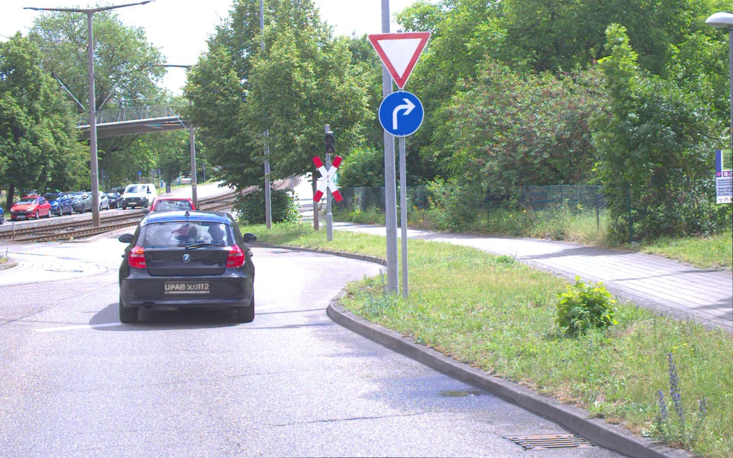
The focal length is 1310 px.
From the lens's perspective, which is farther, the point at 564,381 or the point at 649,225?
the point at 649,225

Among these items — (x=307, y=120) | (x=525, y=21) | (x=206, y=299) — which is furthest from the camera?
(x=525, y=21)

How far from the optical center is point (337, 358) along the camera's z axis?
13.1m

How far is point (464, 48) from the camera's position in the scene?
144ft

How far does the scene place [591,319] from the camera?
11858 millimetres

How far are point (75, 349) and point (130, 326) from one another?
2267 millimetres

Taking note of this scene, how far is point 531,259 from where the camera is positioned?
25.7 m

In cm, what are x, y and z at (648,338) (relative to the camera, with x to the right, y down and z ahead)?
(251, 100, 1154)

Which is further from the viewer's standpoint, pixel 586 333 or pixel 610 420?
pixel 586 333

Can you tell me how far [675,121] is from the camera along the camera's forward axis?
26130 millimetres

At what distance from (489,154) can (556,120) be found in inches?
107

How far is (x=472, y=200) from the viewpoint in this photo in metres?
37.0

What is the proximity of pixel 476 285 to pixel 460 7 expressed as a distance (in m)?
28.9

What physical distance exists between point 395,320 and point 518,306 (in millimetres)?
1487

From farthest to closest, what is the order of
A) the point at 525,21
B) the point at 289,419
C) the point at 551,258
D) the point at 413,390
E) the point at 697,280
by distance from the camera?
the point at 525,21, the point at 551,258, the point at 697,280, the point at 413,390, the point at 289,419

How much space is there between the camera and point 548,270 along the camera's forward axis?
22337 millimetres

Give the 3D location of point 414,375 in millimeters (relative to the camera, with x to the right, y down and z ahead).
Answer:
(452, 1359, 11842)

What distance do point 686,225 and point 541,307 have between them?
11.8 m

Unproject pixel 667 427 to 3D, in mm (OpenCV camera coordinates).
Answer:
(1784, 1188, 7701)

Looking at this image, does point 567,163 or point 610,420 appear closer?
point 610,420

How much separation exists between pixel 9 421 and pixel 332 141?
1137 inches

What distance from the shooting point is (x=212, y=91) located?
47.2m

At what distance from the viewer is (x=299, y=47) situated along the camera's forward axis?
126 feet
